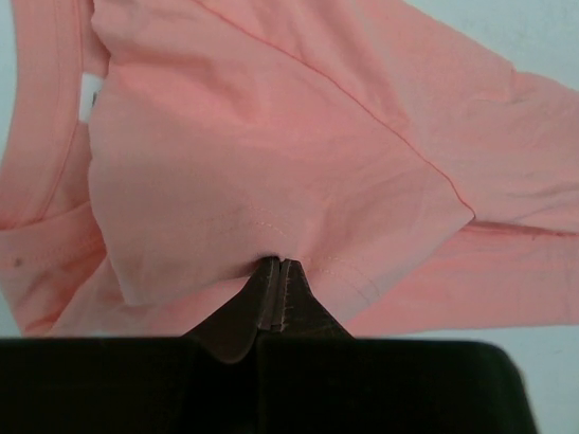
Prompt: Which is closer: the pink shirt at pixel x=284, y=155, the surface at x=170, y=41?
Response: The surface at x=170, y=41.

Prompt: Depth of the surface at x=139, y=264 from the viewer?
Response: 208 millimeters.

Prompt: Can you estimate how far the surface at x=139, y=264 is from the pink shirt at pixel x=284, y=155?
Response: 101 millimeters.

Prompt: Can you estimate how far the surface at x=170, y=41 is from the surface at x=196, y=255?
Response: 109 millimeters.

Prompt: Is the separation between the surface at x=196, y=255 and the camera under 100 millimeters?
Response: Nope.

